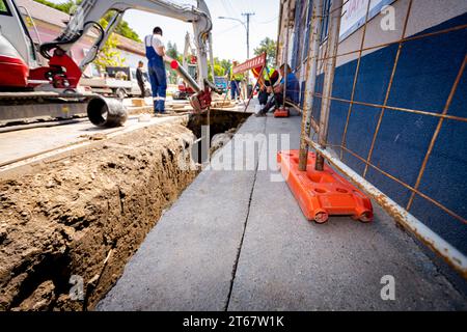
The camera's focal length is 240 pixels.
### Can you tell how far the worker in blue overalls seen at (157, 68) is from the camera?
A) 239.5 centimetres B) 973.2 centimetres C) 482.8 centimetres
C

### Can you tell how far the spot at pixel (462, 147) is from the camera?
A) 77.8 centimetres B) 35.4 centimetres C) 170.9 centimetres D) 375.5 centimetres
C

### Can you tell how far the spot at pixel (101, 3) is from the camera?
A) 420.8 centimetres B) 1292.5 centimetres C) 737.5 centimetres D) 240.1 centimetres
A

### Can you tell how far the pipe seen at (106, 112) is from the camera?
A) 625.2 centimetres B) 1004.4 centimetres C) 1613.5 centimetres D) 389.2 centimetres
D

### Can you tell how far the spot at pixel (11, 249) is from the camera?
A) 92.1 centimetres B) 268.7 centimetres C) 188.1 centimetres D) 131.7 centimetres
C

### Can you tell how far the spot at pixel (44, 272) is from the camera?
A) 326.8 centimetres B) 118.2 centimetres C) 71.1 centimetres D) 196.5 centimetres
D

